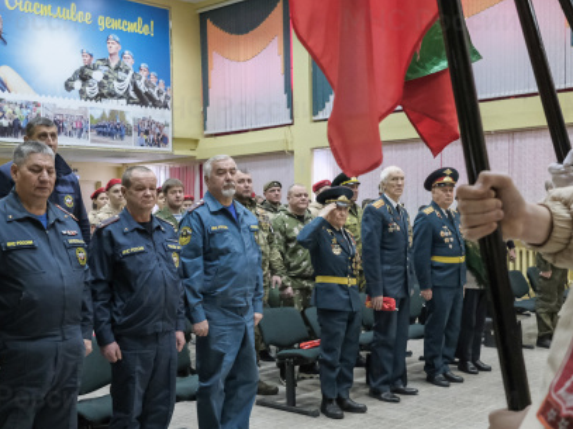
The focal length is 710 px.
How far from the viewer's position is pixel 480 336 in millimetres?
6960

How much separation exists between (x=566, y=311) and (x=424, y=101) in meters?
1.11

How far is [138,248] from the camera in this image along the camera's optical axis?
3.69m

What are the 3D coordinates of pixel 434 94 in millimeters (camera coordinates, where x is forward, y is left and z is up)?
(1689, -346, 279)

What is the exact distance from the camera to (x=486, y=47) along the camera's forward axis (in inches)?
402

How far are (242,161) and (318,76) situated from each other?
92.7 inches

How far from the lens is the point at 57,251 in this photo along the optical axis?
10.7ft

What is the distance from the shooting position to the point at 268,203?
27.0 ft

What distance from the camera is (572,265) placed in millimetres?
1201

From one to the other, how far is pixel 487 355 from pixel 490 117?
384 centimetres

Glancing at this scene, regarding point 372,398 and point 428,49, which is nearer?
point 428,49

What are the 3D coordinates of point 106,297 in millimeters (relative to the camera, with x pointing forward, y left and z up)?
(3648, 940, -434)

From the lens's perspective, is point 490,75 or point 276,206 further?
point 490,75

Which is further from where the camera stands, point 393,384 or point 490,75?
point 490,75

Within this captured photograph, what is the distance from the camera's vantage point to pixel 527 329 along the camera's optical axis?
8544 mm

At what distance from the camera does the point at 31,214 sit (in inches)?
127

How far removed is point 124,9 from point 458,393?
9812mm

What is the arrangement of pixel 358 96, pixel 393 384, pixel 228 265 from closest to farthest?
pixel 358 96
pixel 228 265
pixel 393 384

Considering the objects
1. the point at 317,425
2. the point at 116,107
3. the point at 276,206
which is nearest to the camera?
the point at 317,425

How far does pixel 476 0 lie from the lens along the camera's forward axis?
1009 centimetres

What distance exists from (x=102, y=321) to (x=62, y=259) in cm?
47

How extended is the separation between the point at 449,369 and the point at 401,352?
1.11 meters

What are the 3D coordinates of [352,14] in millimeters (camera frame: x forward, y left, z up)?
(1591, -145, 440)
